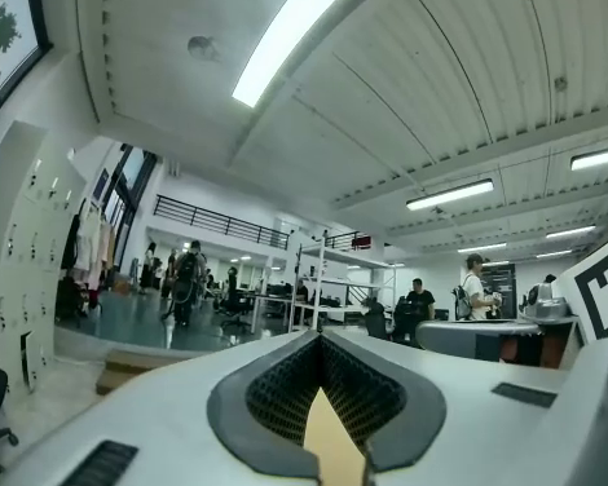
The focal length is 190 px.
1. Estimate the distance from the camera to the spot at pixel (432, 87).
1.1 metres
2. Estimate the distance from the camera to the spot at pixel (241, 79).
1.0 metres
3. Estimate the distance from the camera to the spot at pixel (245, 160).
2.5 metres
